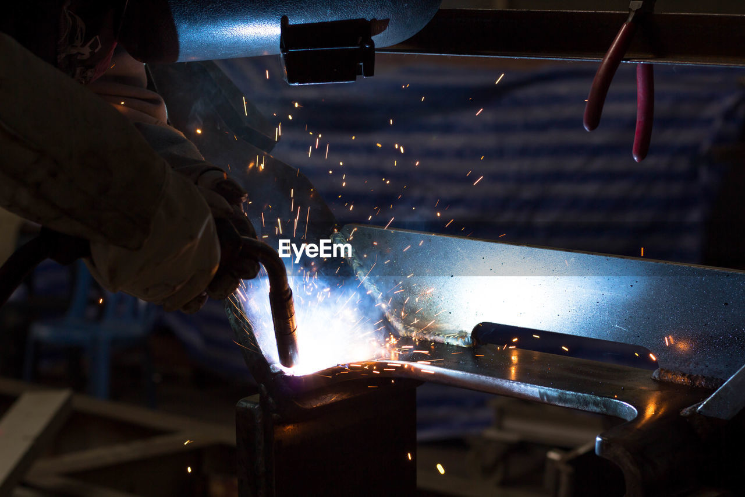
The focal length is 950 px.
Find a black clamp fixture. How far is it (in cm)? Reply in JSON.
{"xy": [329, 50], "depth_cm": 105.7}
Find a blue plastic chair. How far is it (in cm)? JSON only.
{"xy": [95, 332], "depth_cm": 314.1}
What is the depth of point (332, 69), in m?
1.07
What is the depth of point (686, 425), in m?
0.94
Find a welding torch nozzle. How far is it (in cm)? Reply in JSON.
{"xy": [276, 298], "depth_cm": 108.1}
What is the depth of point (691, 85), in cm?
213.4
